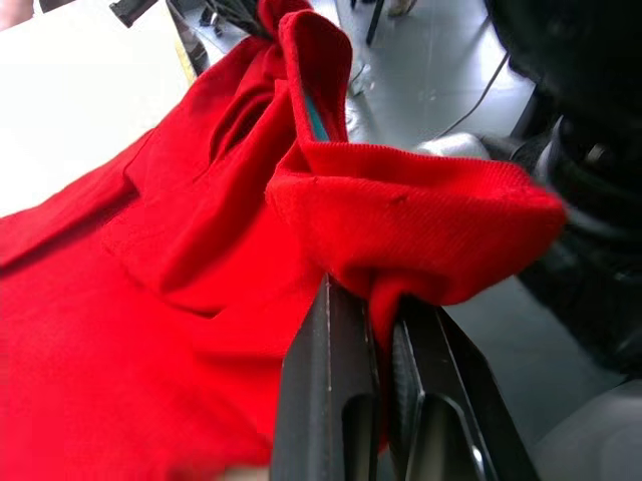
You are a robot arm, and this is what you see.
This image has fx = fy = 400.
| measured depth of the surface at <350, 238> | 6.6 cm. |
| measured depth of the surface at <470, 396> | 5.9 cm. |
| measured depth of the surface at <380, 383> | 6.9 cm. |
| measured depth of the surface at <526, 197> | 6.0 cm. |
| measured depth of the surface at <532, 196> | 6.0 cm. |
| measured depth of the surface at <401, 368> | 6.4 cm. |
